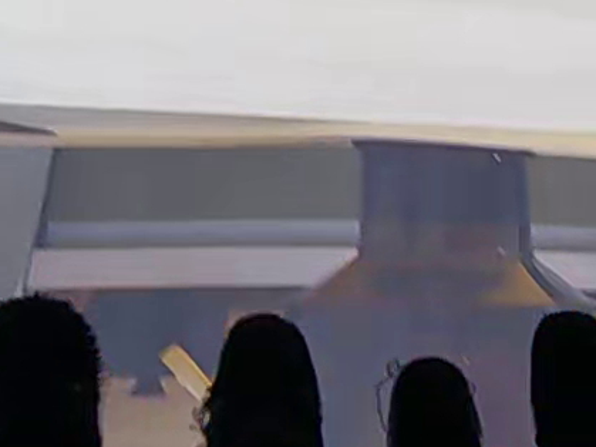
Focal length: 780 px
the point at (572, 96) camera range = 44 centimetres
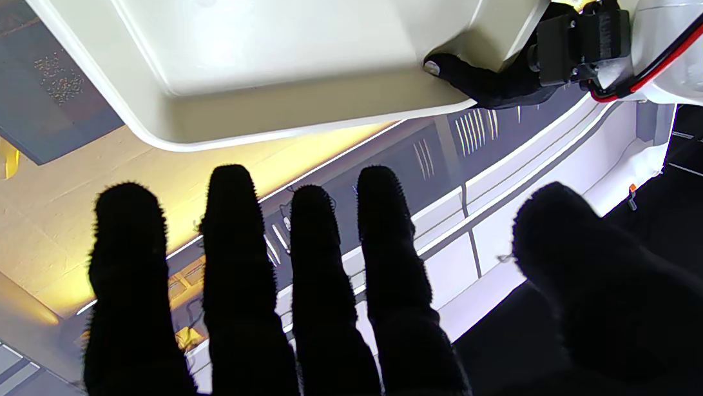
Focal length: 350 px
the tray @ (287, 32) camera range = 28 centimetres
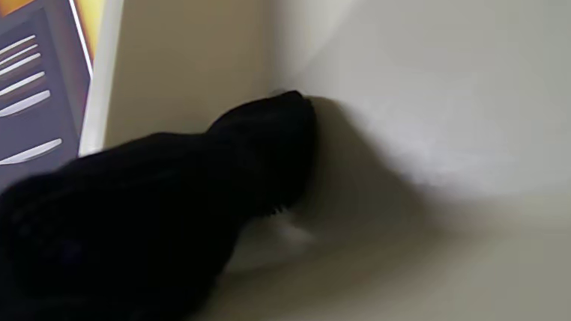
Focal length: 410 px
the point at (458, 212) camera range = 11 centimetres
